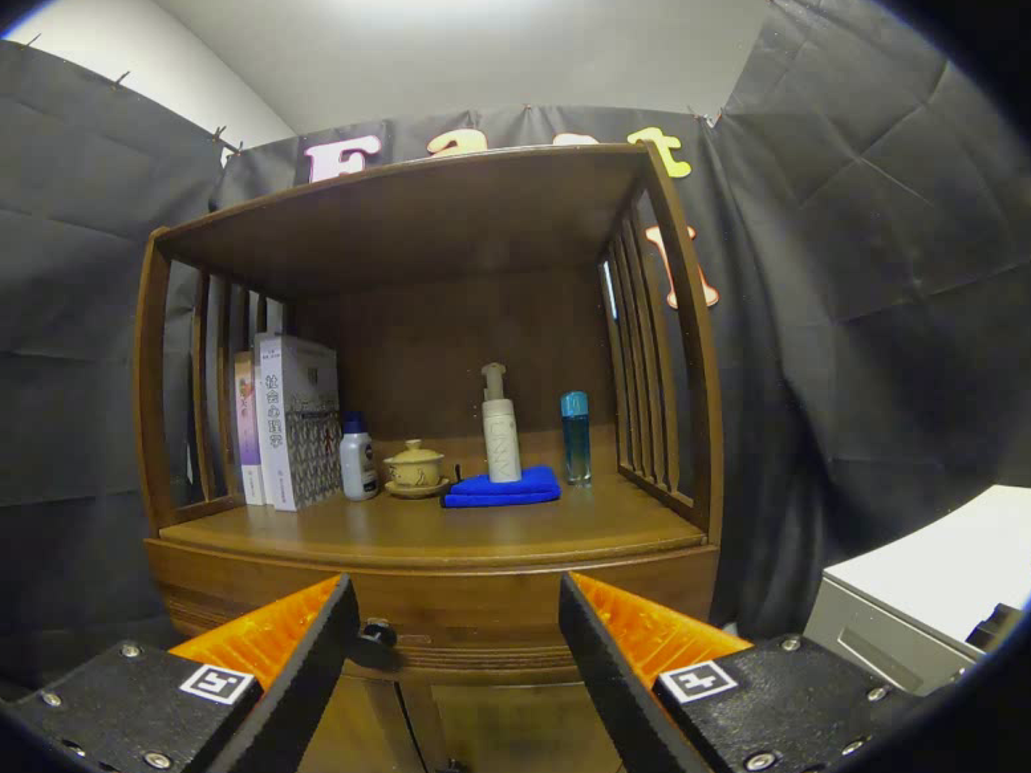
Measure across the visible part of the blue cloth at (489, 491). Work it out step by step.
Actual size ≈ 14.1 cm
Edges: (440, 500), (556, 481)
Apparent size = √((556 - 440)² + (500 - 481)²) = 118 px
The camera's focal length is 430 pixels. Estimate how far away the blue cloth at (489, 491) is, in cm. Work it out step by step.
Distance = focal length × actual size / apparent size = 430 × 14.1 / 118 = 51.4 cm
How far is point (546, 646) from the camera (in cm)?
29.3
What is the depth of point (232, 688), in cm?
6.1
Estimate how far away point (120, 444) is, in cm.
79.1
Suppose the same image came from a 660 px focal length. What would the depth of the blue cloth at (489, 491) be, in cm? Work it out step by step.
Distance = focal length × actual size / apparent size = 660 × 14.1 / 118 = 78.9 cm
